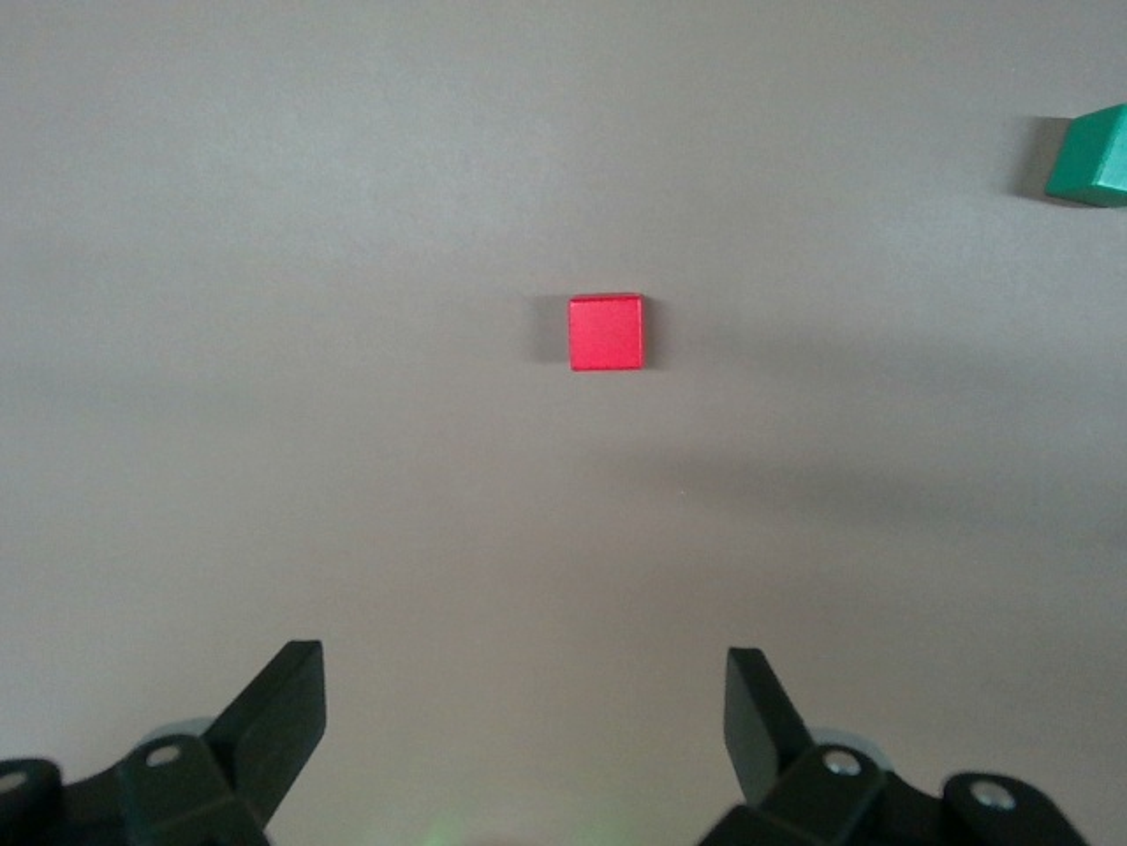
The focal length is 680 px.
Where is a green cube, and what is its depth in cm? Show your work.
Location: (1089, 175)
Opposite edges: (1086, 115), (1086, 203)
Size in the image = 203 - 115 = 88 px
Actual size ≈ 5.5 cm
Depth = focal length · actual size / size in the image = 680 · 5.5 / 88 = 42.5 cm
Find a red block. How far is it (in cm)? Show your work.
Location: (604, 321)
Opposite edges: (569, 332), (643, 332)
Size in the image = 643 - 569 = 74 px
Actual size ≈ 5.0 cm
Depth = focal length · actual size / size in the image = 680 · 5.0 / 74 = 45.9 cm
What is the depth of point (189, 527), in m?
0.578
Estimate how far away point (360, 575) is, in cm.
57.9
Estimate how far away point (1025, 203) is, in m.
0.474
